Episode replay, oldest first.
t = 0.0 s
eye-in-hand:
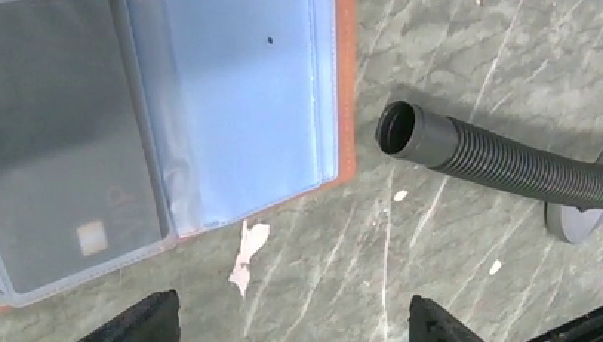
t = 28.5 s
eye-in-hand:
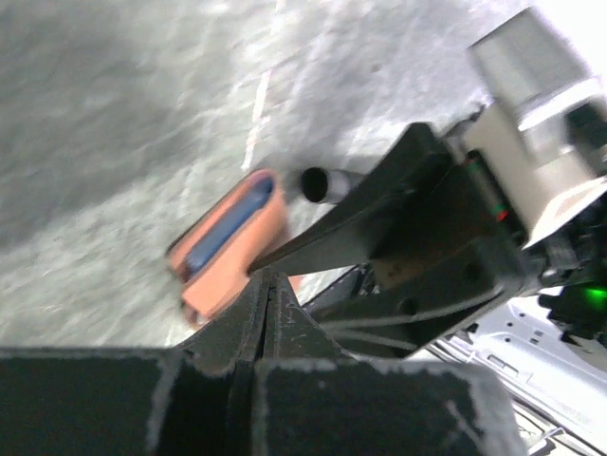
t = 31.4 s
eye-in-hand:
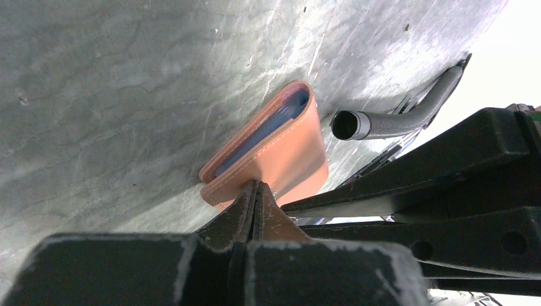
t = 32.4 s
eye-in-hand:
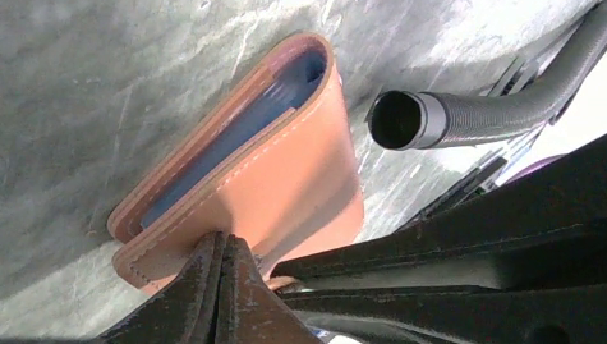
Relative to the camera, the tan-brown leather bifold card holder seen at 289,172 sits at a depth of one hundred fifty-one millimetres.
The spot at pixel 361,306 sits one hundred fifty-two millimetres from the camera.
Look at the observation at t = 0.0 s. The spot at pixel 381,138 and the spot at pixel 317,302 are eighty-two millimetres apart.
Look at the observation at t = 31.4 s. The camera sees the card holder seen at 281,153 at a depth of one hundred forty-nine millimetres.
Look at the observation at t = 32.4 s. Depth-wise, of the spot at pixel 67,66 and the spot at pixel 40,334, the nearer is the spot at pixel 67,66.
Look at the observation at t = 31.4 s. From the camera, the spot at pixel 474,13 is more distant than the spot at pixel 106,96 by two hundred eighty-two millimetres.
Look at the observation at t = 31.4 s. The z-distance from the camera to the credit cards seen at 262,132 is one hundred forty-three millimetres.
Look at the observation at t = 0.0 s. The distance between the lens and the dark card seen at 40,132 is one hundred ninety millimetres.
